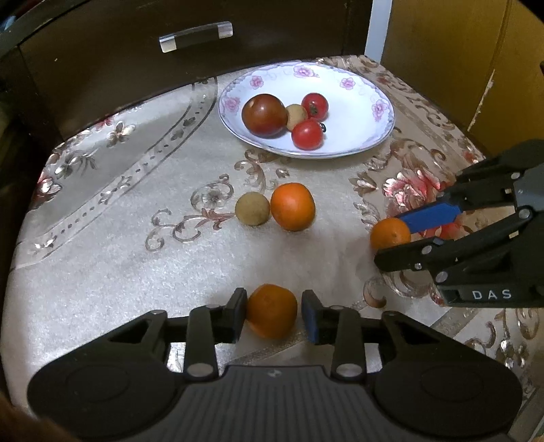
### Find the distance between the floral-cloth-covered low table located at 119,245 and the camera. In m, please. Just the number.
0.184

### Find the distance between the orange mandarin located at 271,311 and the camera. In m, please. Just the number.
0.136

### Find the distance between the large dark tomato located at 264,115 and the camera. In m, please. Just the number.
0.205

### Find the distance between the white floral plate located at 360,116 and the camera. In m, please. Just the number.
0.244

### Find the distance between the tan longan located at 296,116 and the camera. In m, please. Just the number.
0.217

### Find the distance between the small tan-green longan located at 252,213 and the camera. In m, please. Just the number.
0.182

